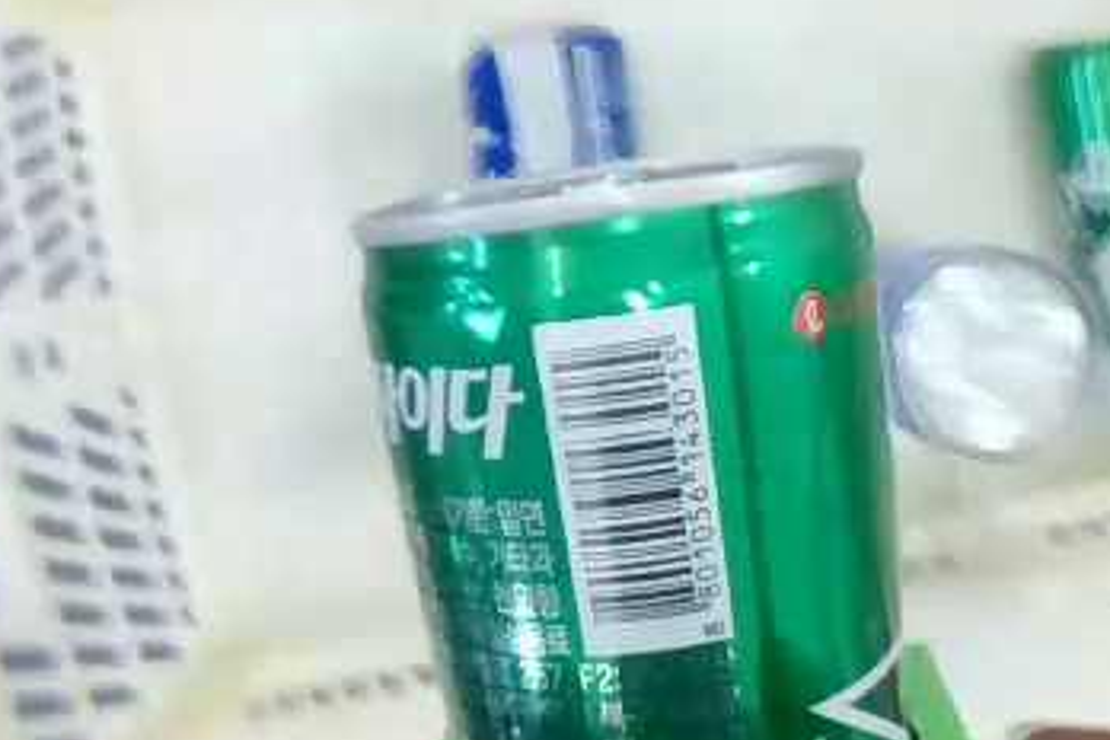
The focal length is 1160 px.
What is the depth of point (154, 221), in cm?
37.0
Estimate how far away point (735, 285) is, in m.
0.097
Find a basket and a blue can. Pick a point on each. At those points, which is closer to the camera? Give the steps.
Basket: at (20, 594), depth ~ 25.4 cm
Blue can: at (550, 100), depth ~ 32.4 cm
Depths: 25.4 < 32.4
Closer to the camera: basket
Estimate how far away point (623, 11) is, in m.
0.367
